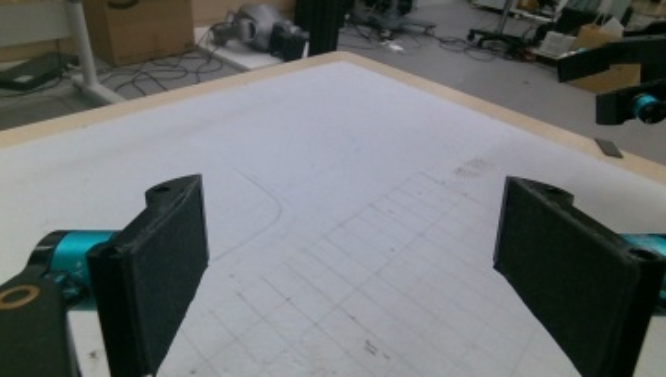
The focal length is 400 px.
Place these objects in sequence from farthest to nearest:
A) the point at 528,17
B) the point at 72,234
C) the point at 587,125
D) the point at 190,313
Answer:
the point at 528,17
the point at 587,125
the point at 190,313
the point at 72,234

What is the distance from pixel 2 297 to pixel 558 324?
0.097m

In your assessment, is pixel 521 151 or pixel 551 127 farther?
pixel 551 127

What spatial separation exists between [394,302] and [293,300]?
64mm

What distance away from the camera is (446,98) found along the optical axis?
578mm

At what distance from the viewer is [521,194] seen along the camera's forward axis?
9.4 cm

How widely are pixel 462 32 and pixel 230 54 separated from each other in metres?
2.292

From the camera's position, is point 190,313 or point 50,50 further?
point 50,50

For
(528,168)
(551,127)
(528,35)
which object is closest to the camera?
(528,168)

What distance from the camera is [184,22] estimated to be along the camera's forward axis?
232.8 cm

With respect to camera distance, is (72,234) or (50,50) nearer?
(72,234)

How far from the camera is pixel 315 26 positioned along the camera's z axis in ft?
4.762

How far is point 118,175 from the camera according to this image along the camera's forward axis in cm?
32.4

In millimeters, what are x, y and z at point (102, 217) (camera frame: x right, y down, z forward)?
(-168, 22, 282)

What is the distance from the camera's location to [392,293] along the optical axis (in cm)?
26.2

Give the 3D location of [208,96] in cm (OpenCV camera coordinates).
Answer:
(-14.8, -11.0, 46.8)

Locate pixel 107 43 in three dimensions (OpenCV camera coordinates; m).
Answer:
(-1.213, -0.782, 2.063)

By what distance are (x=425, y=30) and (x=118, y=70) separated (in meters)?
2.494

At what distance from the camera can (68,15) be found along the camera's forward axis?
61.95 inches

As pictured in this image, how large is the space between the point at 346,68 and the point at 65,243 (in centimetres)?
57.4

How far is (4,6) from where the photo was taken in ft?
4.669

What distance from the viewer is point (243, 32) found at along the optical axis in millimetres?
2419

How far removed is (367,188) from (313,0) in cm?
125.1
